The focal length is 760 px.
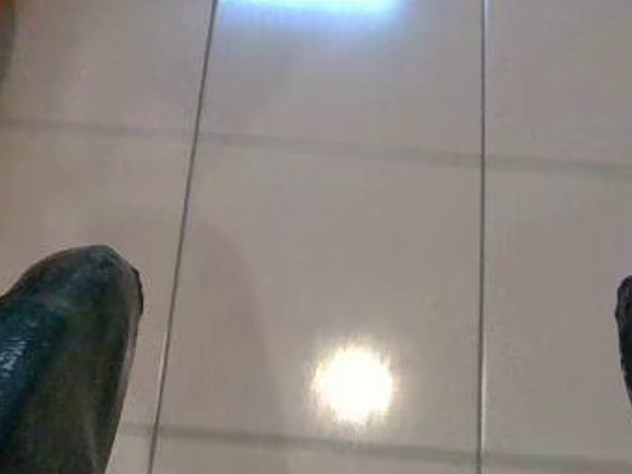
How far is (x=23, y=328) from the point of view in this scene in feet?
0.234

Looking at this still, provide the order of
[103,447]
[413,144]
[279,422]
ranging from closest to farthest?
[103,447] < [279,422] < [413,144]

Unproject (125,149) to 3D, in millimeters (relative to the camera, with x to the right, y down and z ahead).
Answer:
(-196, -89, 775)

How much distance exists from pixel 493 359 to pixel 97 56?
0.513 metres

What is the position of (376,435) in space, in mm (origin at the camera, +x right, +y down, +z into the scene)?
(54, 179, 682)

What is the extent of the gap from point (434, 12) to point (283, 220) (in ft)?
0.973

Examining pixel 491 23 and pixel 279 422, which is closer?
pixel 279 422

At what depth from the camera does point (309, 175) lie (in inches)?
30.28

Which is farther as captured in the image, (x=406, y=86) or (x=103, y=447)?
(x=406, y=86)

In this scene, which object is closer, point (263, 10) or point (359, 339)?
point (359, 339)

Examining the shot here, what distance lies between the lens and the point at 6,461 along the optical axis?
0.061 meters

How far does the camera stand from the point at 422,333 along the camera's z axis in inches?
28.23

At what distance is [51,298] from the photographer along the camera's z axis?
78 mm

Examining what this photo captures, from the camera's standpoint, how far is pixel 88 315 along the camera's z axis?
8.0 cm

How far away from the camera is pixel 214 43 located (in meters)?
0.817

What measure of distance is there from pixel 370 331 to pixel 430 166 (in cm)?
18.6

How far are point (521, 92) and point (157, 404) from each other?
1.621 ft

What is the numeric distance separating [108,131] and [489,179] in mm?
395

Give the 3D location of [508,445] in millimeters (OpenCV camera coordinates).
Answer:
(173, 188, 685)

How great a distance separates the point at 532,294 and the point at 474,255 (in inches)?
2.61

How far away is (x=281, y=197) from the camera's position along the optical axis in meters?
0.760

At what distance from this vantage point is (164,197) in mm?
757

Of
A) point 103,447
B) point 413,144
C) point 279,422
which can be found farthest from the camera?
point 413,144
